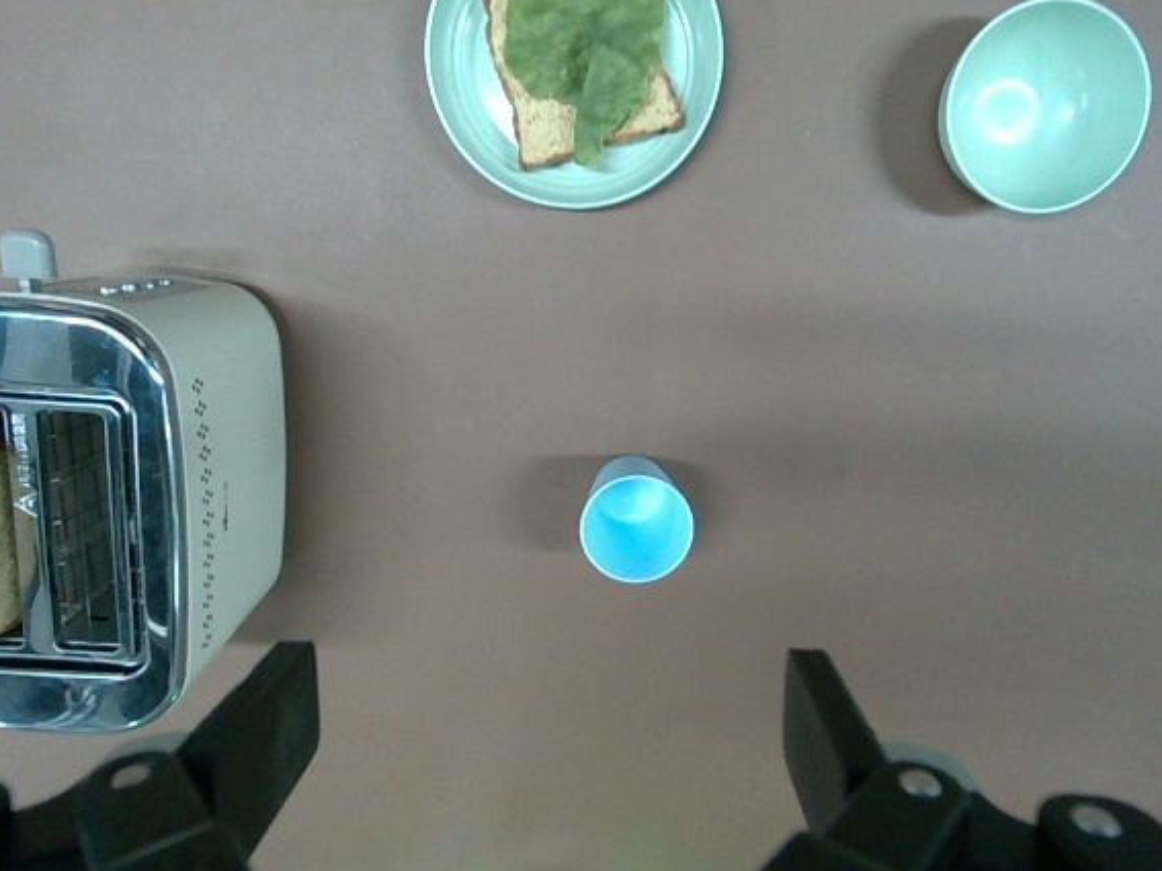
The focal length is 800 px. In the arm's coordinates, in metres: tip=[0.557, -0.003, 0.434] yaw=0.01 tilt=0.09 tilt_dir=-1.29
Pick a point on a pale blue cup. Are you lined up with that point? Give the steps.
Pale blue cup: pixel (634, 527)
Where the gripper would land: (575, 374)
Offset right in the picture: about 0.041 m
Offset up in the picture: about -0.112 m
Picture right, in the arm's axes = (cos(yaw), sin(yaw)) = (cos(0.01), sin(0.01)) = (1.000, 0.010)
Picture up, in the arm's axes = (-sin(yaw), cos(yaw)) = (-0.010, 1.000)
Move = offset right * picture right + offset up * picture up = 0.041 * (1.000, 0.010) + (-0.112) * (-0.010, 1.000) = (0.042, -0.112) m
Goal = tip + move = (0.557, -0.003) + (0.042, -0.112) = (0.599, -0.115) m
Length of the move = sqrt(0.042^2 + (-0.112)^2) = 0.120 m
Lined up (within 0.02 m)? 0.120 >= 0.02, so no
